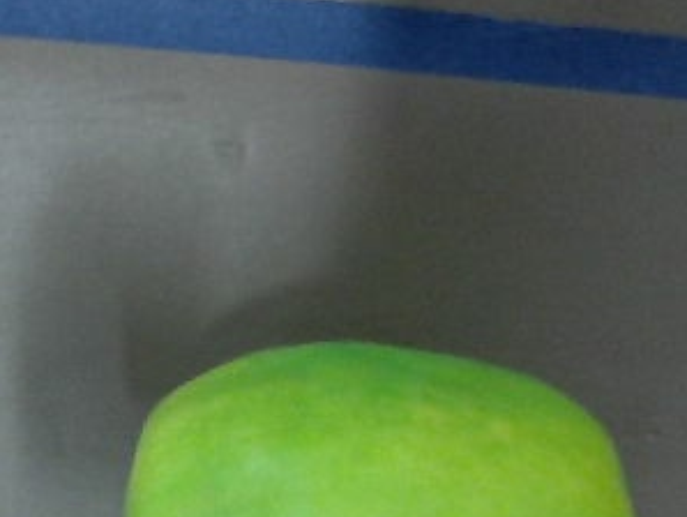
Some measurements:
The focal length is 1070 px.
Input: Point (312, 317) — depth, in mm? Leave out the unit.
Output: 183
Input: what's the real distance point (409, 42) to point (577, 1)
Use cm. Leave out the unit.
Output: 2.7
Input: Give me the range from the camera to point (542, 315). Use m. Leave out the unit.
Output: 0.186
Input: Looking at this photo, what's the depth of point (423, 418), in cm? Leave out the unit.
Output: 13.7
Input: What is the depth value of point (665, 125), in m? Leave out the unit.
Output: 0.179
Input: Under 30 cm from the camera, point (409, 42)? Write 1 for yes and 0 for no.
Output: 1
